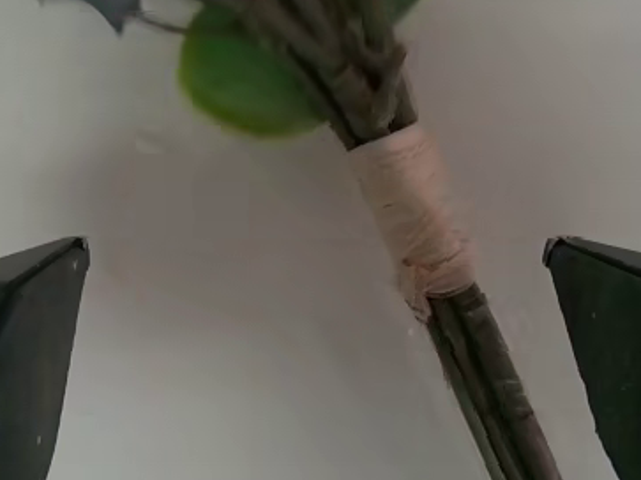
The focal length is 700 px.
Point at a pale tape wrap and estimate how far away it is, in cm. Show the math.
Location: (399, 170)
Edge pixels: (386, 137), (449, 295)
Span in the image = √((449 - 386)² + (295 - 137)²) = 170 px
Real span ≈ 2.8 cm
Distance from the camera = focal length × real span / span in the image = 700 × 2.8 / 170 = 11.5 cm
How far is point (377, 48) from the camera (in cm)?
10.2
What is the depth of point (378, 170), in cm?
11.3
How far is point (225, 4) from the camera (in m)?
0.11
